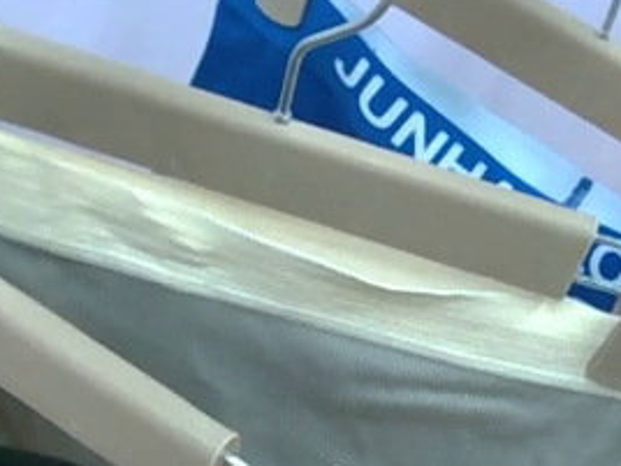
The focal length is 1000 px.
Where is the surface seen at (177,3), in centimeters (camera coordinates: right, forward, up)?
(-7.0, 56.3, 12.1)

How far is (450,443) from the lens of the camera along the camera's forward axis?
1.075 feet

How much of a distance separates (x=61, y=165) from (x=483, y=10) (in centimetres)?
15.3

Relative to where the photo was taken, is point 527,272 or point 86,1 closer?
point 527,272

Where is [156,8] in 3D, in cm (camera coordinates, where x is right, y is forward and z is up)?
(-8.2, 56.3, 11.8)

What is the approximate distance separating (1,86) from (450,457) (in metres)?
0.18

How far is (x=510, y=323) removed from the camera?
0.981 feet

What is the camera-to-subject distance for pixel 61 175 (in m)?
0.30

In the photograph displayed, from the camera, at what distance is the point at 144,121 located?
29.2cm

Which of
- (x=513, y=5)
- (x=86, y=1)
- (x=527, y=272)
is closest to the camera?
(x=527, y=272)

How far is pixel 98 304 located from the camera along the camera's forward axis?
32.5 centimetres

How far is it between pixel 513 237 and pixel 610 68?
88 millimetres

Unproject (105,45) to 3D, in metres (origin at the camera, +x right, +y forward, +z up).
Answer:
(-0.110, 0.569, 0.100)

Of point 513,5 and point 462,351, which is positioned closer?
point 462,351

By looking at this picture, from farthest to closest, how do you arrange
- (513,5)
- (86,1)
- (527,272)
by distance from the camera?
(86,1), (513,5), (527,272)

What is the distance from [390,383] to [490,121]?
13.4 cm

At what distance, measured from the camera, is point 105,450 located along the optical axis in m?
0.23

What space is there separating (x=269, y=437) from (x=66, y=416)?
121 mm

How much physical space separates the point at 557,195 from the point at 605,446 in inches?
4.30

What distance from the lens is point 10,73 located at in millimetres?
290

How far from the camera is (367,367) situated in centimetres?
31.5

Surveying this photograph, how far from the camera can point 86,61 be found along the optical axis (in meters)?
0.29
